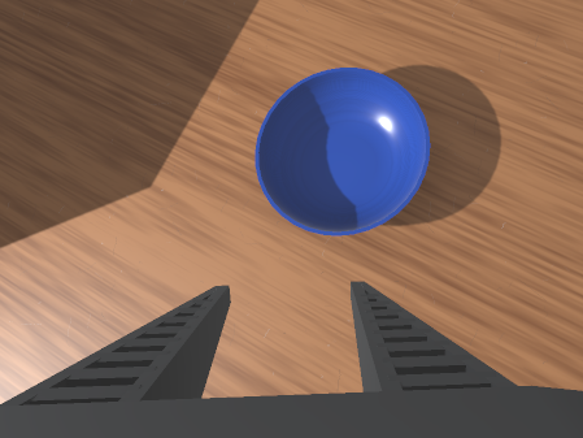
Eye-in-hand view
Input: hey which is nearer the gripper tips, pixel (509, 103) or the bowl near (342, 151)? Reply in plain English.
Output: From the fingertips, the nearer of pixel (509, 103) and the bowl near (342, 151) is the bowl near (342, 151).
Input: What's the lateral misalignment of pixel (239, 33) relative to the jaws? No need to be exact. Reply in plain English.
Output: To line the gripper up with pixel (239, 33), it needs to move 63 millimetres to the left.
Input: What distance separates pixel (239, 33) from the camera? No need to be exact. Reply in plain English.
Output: The z-distance from the camera to pixel (239, 33) is 417 millimetres.
